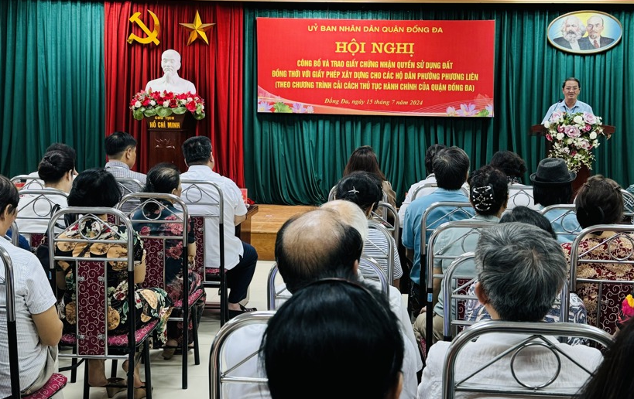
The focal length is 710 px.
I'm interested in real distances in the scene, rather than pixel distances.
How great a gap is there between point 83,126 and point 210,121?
144cm

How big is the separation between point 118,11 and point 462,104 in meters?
3.82

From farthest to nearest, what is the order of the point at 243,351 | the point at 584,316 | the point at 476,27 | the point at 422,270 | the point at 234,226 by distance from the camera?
the point at 476,27 > the point at 234,226 > the point at 422,270 > the point at 584,316 > the point at 243,351

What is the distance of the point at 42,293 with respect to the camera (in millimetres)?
2258

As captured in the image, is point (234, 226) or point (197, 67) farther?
point (197, 67)

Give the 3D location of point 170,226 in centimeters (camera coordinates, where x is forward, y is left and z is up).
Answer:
(338, 69, -13)

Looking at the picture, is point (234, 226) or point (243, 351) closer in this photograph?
point (243, 351)

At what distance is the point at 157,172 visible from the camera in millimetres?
3558

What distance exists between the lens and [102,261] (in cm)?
268

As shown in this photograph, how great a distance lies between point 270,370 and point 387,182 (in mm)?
3756

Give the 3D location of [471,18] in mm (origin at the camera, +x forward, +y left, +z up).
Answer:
(7397, -1618, 1898)

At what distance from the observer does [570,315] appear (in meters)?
2.07

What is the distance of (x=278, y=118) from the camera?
305 inches

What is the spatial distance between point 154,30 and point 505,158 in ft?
15.1

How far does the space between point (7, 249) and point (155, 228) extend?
116 cm

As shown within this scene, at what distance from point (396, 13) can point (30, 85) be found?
4.06m

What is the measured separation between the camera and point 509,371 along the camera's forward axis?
57.5 inches

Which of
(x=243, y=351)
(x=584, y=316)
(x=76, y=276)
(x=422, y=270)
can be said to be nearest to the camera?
(x=243, y=351)

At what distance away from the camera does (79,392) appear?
331 centimetres

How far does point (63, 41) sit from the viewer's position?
7.82 metres

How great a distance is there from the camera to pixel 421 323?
2.91m

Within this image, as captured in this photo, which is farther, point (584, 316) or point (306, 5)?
point (306, 5)

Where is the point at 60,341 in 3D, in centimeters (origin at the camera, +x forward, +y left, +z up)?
(276, 98, -54)
